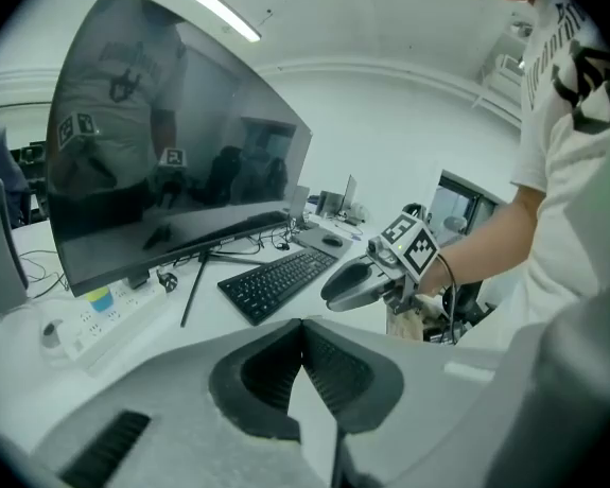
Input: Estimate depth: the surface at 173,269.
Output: Estimated at 0.347 metres.
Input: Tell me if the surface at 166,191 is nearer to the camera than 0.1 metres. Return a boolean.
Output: false
